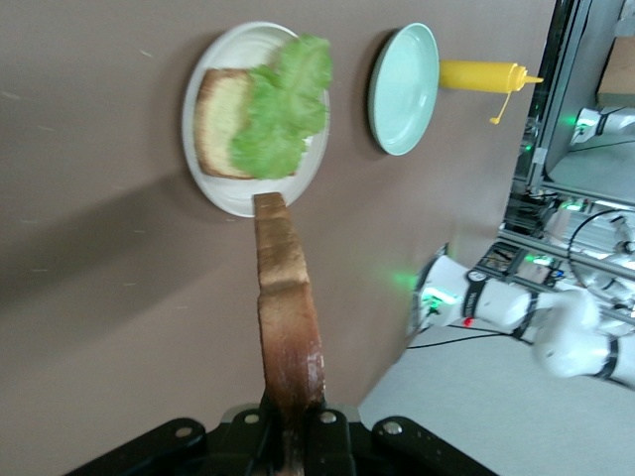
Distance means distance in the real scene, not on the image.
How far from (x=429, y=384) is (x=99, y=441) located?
91.4 cm

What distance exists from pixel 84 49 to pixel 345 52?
1.085ft

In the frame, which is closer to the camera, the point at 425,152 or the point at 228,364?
the point at 228,364

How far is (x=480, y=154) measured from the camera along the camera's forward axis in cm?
111.7

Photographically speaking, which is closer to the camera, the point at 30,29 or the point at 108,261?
the point at 30,29

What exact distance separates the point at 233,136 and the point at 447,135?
63.6 cm

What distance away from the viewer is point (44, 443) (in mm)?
359

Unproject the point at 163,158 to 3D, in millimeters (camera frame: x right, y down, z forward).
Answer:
(-149, -80, 362)

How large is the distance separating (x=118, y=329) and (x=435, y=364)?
0.98 m

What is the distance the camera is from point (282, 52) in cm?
39.1

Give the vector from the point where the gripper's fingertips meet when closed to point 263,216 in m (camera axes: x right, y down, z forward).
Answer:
(-0.016, -0.074, 0.010)

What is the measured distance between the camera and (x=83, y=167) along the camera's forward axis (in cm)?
31.1

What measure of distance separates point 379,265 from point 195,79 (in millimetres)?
552

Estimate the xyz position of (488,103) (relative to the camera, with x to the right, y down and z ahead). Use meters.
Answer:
(0.453, -0.374, 1.031)

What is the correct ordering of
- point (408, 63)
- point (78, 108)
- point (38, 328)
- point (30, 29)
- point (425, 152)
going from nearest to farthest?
point (30, 29) < point (78, 108) < point (38, 328) < point (408, 63) < point (425, 152)

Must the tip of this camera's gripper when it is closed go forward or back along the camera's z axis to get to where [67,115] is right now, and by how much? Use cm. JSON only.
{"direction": "forward", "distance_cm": 12.7}

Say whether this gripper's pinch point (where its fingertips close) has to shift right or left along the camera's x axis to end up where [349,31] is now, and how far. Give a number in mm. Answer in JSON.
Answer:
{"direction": "right", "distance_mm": 49}

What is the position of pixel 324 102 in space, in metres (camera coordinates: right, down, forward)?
(0.005, -0.174, 0.477)

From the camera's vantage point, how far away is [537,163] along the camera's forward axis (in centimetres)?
212.6

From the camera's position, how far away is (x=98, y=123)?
0.31m

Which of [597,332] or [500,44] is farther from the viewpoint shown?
[500,44]

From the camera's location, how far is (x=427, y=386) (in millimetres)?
1105

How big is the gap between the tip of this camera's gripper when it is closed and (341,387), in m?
0.74

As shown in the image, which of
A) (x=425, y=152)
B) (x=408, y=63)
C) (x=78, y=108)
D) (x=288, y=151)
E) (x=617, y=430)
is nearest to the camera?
(x=78, y=108)

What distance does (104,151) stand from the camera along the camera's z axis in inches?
12.59

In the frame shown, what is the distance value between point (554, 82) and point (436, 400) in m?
1.71

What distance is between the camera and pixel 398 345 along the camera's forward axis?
1071mm
